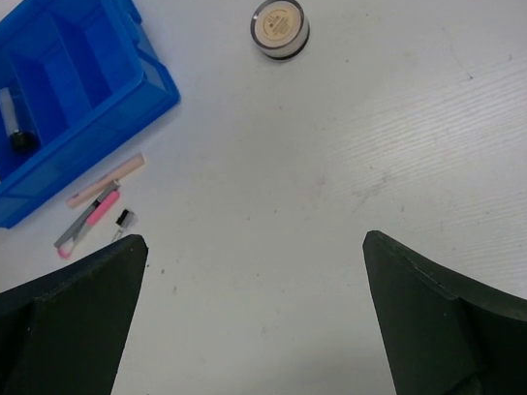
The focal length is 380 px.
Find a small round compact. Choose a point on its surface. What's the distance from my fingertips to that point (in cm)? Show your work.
Where the fingertips would meet: at (253, 240), depth: about 14.9 cm
Small round compact: at (279, 23), depth: about 41.4 cm
Ahead = object depth - fingertip depth = 41.4 - 14.9 = 26.5 cm
Right of the fingertips: about 1.8 cm
Down from the fingertips: about -20.0 cm
Straight-line distance = sqrt(ahead^2 + right^2 + down^2) = sqrt(26.5^2 + 1.8^2 + (-20.0)^2) = 33.2 cm
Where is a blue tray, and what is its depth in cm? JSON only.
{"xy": [75, 59], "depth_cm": 48.1}
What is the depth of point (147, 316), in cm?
46.6
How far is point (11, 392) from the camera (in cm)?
7.3
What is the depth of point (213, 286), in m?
0.441
